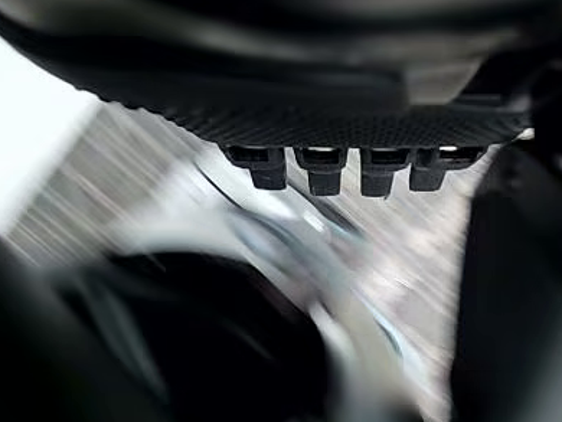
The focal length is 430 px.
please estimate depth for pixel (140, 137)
67.2 cm
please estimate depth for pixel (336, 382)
10.5 cm
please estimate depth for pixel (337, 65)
5.0 cm
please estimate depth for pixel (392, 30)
4.6 cm
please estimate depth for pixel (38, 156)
69.4 cm
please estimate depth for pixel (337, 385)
10.5 cm
